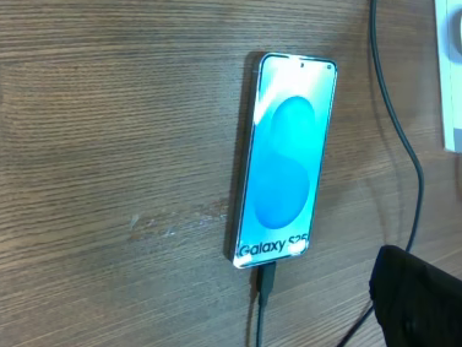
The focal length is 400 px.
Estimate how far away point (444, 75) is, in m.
0.36
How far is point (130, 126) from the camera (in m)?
0.22
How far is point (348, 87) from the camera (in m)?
0.30
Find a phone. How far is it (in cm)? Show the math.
Pixel: (293, 93)
Edges: (268, 262), (298, 56)
Apparent span = √((298 - 268)² + (262 - 56)²) = 208 px
Physical span ≈ 14.5 cm
Distance = focal length × physical span / apparent span = 400 × 14.5 / 208 = 27.9 cm
